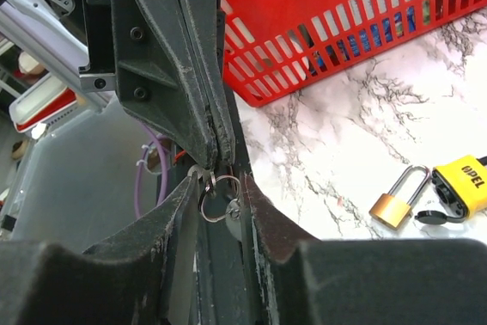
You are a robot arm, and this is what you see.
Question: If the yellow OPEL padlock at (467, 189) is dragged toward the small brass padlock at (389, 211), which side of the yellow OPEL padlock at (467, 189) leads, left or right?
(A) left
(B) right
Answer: A

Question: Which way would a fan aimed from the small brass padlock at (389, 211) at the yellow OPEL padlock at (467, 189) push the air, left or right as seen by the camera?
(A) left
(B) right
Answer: B

